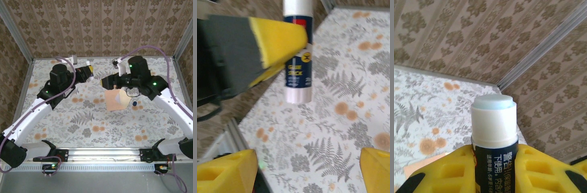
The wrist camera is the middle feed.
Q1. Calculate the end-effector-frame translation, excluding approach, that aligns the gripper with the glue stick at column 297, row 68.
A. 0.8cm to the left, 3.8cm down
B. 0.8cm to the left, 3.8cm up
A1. B. 0.8cm to the left, 3.8cm up

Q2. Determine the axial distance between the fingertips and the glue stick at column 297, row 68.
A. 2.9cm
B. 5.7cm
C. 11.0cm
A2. B. 5.7cm

